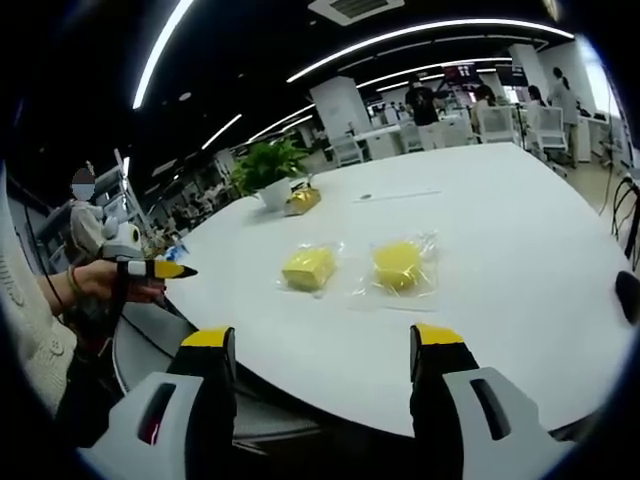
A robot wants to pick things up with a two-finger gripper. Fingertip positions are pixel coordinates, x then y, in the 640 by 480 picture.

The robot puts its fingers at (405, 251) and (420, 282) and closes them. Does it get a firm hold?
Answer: Yes

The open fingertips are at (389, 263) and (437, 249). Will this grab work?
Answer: No

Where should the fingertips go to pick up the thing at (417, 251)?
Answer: [[373, 275], [425, 263]]

